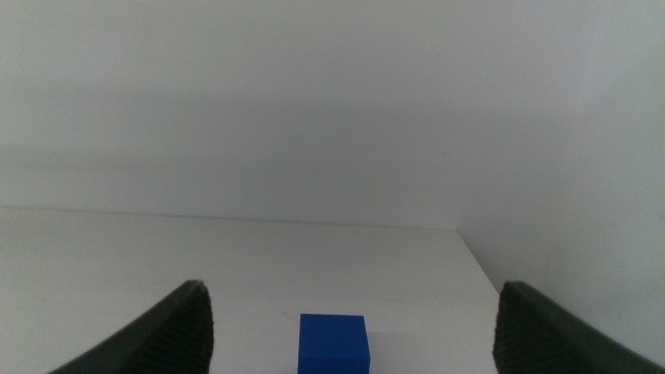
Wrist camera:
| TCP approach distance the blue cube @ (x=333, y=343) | 17.8 cm |
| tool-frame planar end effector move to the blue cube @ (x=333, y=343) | Left 0.7 cm, down 15.2 cm |
